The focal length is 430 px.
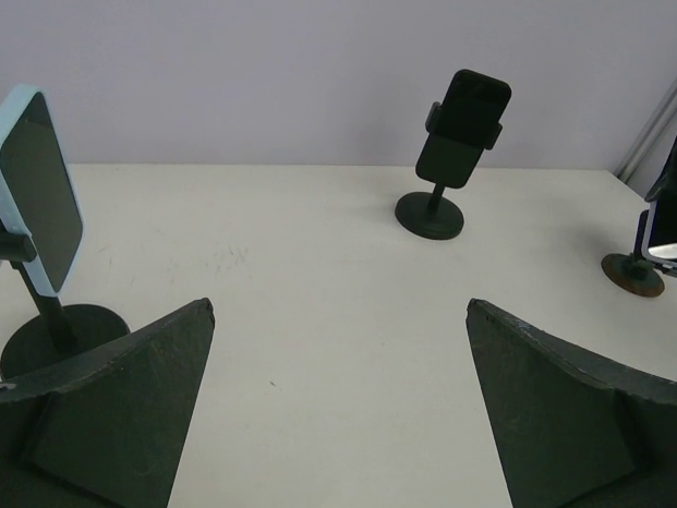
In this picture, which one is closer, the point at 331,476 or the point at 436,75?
the point at 331,476

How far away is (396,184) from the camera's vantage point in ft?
2.518

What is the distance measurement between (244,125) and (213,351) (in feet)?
1.300

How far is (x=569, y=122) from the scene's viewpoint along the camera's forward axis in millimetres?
840

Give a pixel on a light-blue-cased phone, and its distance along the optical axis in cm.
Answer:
(36,189), 28.2 cm

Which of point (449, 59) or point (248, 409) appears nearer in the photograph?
point (248, 409)

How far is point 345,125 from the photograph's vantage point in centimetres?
73.9

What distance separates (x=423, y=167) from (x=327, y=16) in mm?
259

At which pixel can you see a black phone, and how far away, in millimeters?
(462, 129), 546 millimeters

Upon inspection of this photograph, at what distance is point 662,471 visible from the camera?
60 mm

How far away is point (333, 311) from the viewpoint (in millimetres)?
522

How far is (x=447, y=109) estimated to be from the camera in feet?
1.747

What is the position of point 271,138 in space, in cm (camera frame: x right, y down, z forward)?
(-11.2, -19.4, 72.5)

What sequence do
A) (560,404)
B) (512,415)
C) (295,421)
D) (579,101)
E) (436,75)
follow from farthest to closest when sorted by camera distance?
(579,101) > (436,75) > (295,421) > (512,415) > (560,404)

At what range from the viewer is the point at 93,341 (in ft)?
1.395

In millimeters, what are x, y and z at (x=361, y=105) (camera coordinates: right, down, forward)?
(38, -249, 719)

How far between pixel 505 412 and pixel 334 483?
0.309m

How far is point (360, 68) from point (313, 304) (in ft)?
1.286

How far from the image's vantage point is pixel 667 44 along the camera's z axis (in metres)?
0.769
